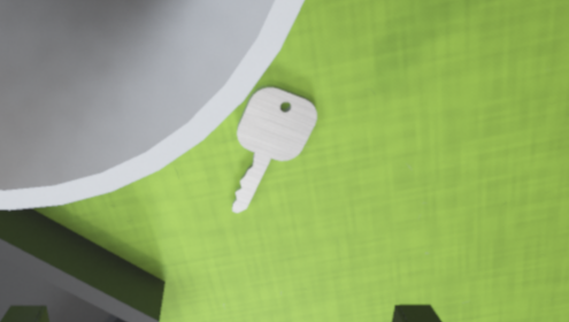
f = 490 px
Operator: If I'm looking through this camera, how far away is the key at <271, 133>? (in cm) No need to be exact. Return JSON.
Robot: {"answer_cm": 17}
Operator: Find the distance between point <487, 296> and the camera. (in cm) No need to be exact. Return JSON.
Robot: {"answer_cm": 22}
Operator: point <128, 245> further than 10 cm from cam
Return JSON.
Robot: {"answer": true}
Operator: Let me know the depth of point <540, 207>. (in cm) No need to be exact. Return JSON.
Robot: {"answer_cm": 20}
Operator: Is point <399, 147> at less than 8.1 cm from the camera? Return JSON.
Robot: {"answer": false}
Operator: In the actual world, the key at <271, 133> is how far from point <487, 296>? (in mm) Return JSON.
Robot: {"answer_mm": 122}
